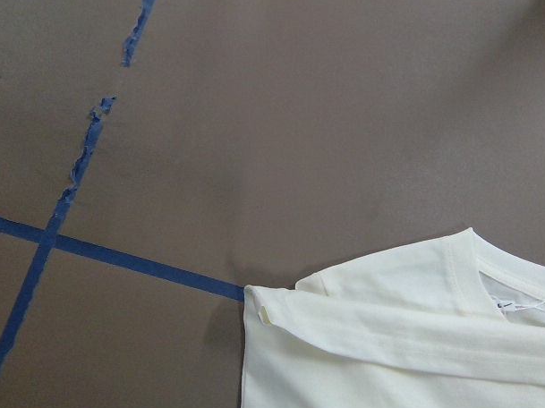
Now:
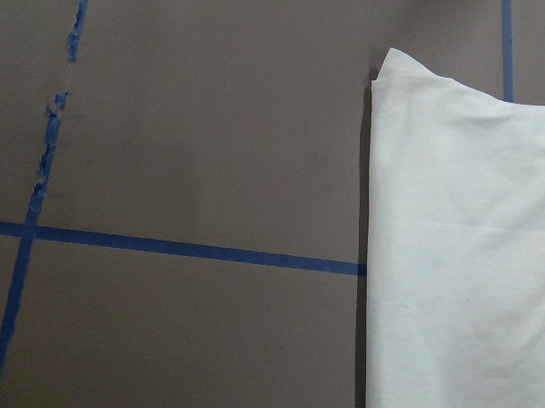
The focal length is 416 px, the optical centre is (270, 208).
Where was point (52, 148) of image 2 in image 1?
[89, 153]
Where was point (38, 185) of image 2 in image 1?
[67, 191]
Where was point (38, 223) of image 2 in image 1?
[59, 231]
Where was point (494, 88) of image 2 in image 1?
out of view
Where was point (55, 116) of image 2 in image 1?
[97, 120]
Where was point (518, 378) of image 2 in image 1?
out of view
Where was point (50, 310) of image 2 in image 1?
[56, 327]
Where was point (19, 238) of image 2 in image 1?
[37, 244]
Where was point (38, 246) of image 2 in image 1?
[56, 256]
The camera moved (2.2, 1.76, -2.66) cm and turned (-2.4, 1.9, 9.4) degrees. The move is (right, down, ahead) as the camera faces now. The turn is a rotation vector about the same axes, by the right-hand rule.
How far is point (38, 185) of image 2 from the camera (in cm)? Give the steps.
In image 1: (67, 191)
Lens distortion: small
Corrected for the turn = (67, 191) rotated by (2.4, -1.9, -9.4) degrees = (48, 208)
Parallax in y = 208 - 185 = 23 px
Pixels from centre = 208 - 208 = 0 px
Depth = (focal length * move down - pixels from centre * move ahead) / parallax = (416 * 1.76 - 0 * (-2.66)) / 23 = (732.16 - 0) / 23 = 732.16 / 23 = 31.8 cm
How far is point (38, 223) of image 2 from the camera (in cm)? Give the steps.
In image 1: (59, 231)
Lens distortion: small
Corrected for the turn = (59, 231) rotated by (2.4, -1.9, -9.4) degrees = (47, 250)
Parallax in y = 250 - 223 = 27 px
Pixels from centre = 250 - 208 = 42 px
Depth = (focal length * move down - pixels from centre * move ahead) / parallax = (416 * 1.76 - 42 * (-2.66)) / 27 = (732.16 - (-111.72)) / 27 = 843.88 / 27 = 31.3 cm
